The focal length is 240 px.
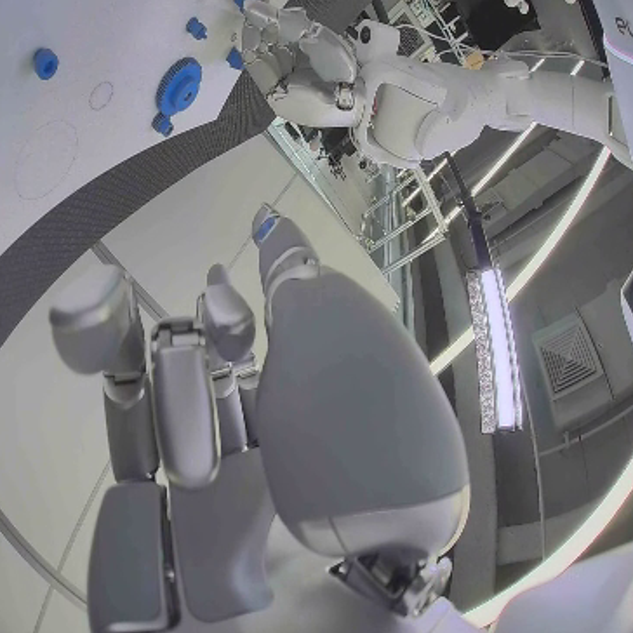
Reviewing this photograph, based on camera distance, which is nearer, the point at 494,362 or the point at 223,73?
the point at 223,73

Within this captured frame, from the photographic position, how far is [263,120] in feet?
1.977

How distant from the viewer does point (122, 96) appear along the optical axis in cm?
12.9

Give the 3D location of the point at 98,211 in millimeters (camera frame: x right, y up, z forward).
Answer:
(-288, 112, 215)

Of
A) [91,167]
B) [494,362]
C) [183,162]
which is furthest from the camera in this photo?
[494,362]

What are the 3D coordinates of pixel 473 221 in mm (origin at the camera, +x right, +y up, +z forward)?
(516, 238, 654)

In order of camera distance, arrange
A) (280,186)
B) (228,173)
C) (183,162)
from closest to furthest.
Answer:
1. (183,162)
2. (228,173)
3. (280,186)

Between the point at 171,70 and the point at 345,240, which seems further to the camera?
the point at 345,240

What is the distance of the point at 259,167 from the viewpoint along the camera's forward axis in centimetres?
119.3

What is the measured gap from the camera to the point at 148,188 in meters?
0.312

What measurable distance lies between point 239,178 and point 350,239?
68.1cm

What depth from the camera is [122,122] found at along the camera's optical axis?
15.2 centimetres

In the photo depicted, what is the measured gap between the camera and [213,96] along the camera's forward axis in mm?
274

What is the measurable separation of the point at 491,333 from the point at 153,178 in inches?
32.40

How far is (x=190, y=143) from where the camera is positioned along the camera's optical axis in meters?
0.333

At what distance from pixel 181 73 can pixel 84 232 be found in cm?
21.0

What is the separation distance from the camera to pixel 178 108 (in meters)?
0.198

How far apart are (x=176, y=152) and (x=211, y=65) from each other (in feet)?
0.488

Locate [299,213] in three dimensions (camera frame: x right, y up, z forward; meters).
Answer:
(-0.089, 0.473, 1.294)

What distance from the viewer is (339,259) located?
1.358 meters

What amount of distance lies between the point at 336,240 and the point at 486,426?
107.6 cm

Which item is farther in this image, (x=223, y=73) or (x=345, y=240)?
(x=345, y=240)

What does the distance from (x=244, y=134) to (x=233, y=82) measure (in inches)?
11.67
